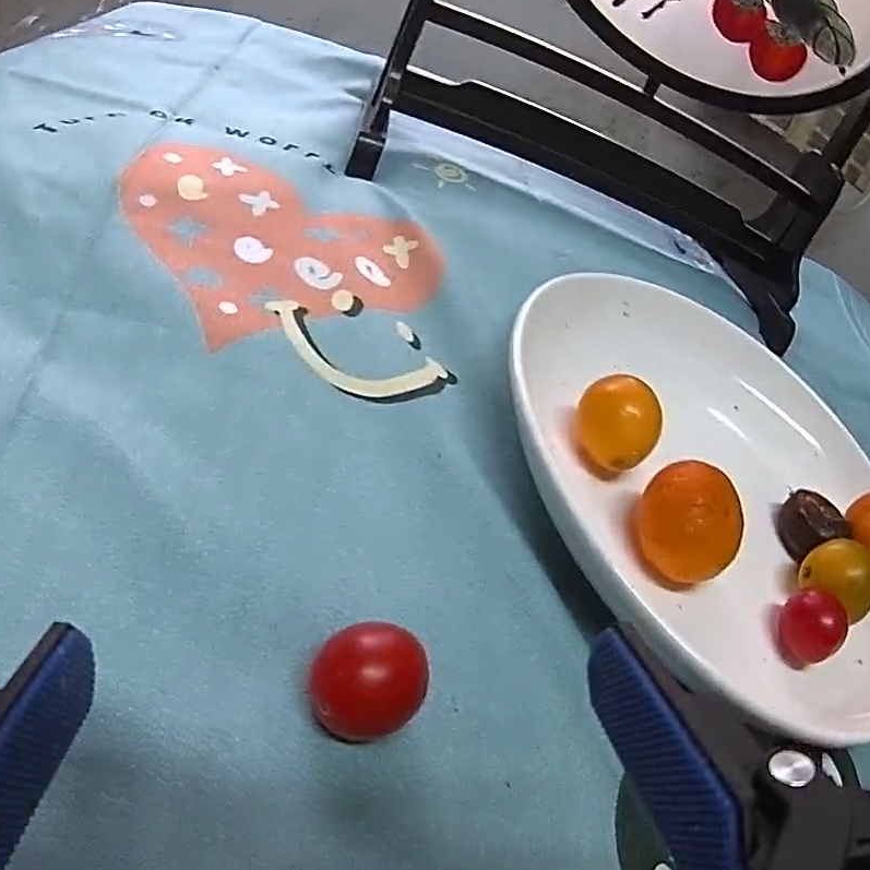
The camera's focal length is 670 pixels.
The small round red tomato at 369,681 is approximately 0.03m in width.
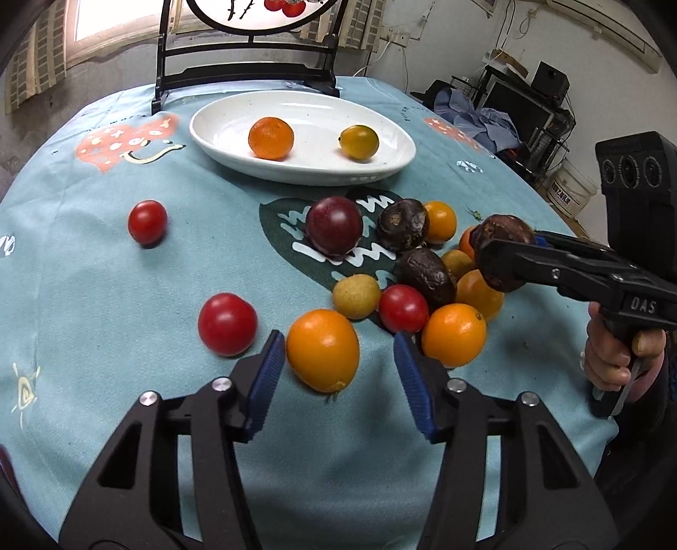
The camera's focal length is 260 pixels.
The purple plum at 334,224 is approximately 0.04m in width.
